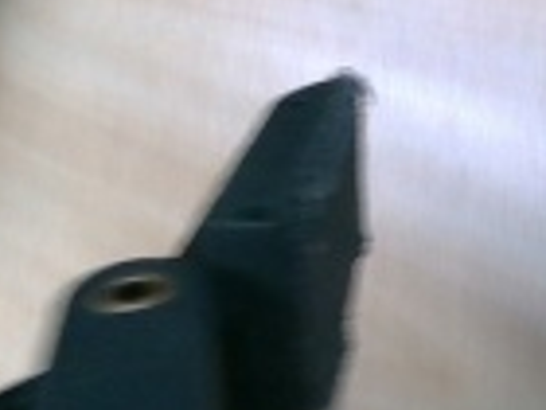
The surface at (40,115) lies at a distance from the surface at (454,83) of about 81 mm.
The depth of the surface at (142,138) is 169 mm.
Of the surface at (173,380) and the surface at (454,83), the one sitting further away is the surface at (454,83).
